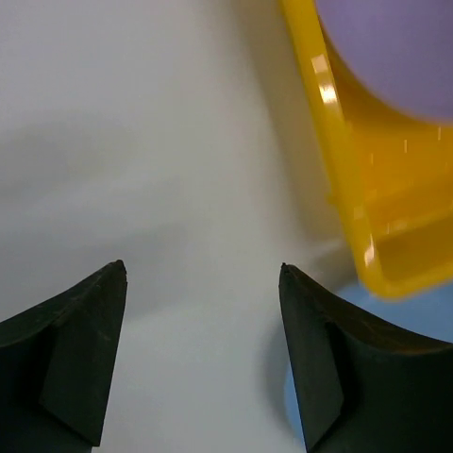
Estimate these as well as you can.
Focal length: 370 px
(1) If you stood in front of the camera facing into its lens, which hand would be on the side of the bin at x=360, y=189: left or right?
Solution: Left.
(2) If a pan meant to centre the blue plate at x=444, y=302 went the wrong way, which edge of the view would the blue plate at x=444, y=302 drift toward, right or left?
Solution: Right.
